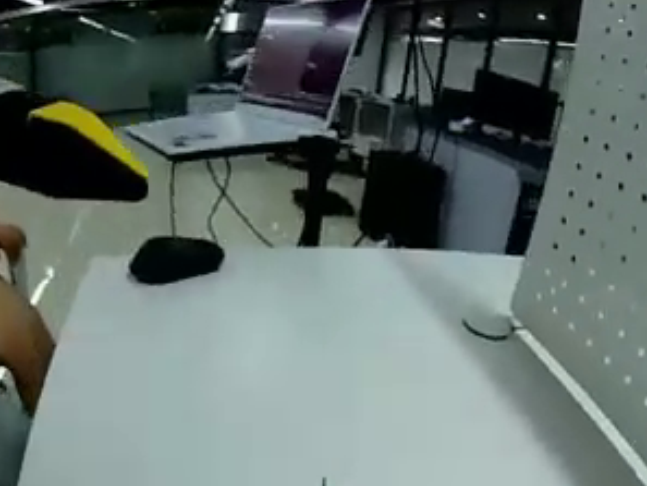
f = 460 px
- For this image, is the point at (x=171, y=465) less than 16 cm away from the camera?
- Nope
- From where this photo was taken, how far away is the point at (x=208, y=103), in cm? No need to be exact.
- 392 cm
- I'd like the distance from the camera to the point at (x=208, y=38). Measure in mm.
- 5386 mm
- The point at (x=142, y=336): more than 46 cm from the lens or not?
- Nope
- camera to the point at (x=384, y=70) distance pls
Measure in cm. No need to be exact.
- 594 cm
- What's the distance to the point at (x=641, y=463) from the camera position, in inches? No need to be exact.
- 10 in
